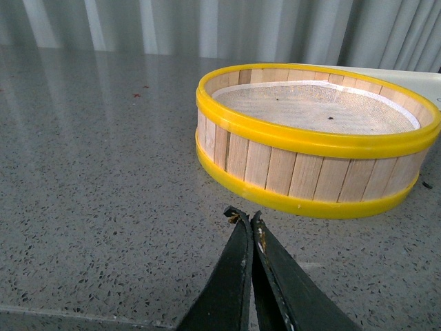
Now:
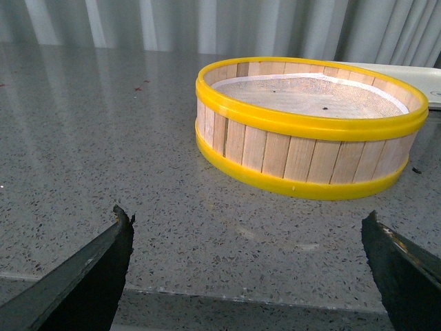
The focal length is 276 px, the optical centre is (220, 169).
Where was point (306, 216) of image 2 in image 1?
[312, 238]
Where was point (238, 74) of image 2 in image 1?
[240, 81]
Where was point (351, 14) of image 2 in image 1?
[355, 18]
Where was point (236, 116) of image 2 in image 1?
[238, 130]
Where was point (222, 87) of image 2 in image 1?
[223, 96]
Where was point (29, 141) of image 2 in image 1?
[23, 151]
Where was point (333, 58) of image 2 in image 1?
[337, 62]
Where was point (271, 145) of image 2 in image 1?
[275, 161]
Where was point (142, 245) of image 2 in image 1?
[138, 270]
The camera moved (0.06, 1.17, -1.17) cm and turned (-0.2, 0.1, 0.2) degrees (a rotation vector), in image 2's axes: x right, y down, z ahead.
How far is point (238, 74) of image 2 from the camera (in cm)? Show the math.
Same point in image 1: (240, 81)
Lens distortion: small
Without the rotation = (240, 81) rotated by (0.2, -0.1, -0.2) degrees = (239, 80)
Parallax in y = 80 − 74 = 6 px, too small to triangulate
Estimated depth ≈ 35.7 cm
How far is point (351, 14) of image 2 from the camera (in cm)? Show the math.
Same point in image 1: (355, 18)
Lens distortion: small
Without the rotation = (355, 18) rotated by (0.2, -0.1, -0.2) degrees = (354, 16)
Parallax in x = 354 − 351 = 3 px, too small to triangulate
Estimated depth ≈ 68.4 cm
